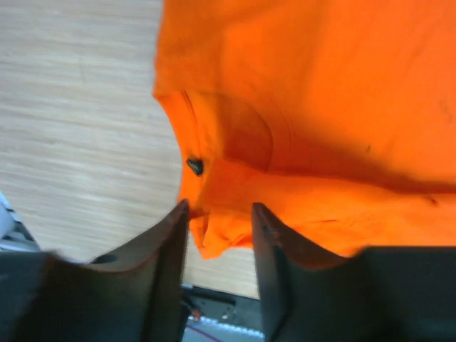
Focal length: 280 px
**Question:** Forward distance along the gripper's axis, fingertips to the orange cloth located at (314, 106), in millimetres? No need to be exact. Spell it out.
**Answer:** Eighty-six millimetres.

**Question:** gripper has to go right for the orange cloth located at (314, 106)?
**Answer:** Yes.

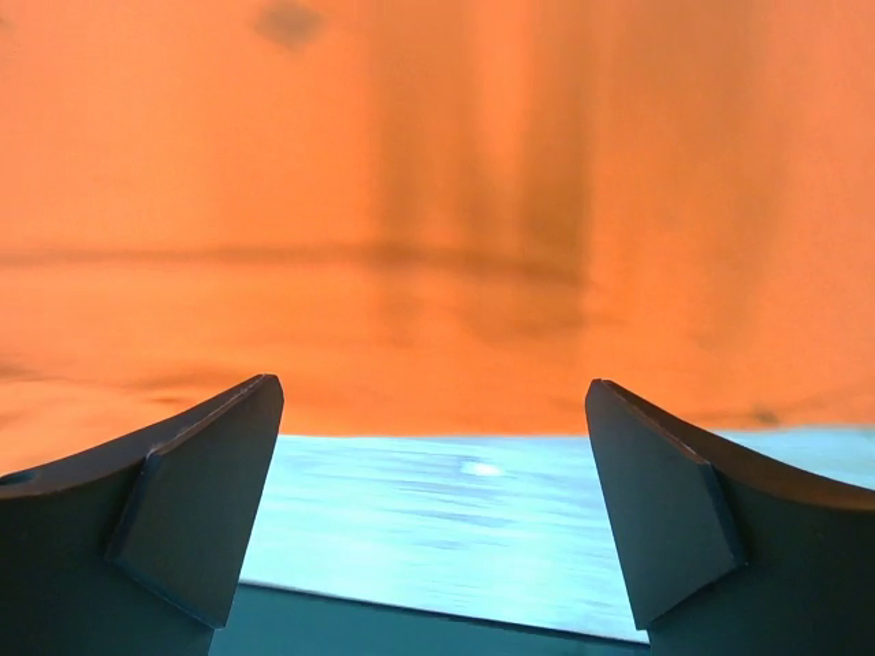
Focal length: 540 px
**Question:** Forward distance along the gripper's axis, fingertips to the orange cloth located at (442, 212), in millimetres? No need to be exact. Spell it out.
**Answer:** Ninety-five millimetres.

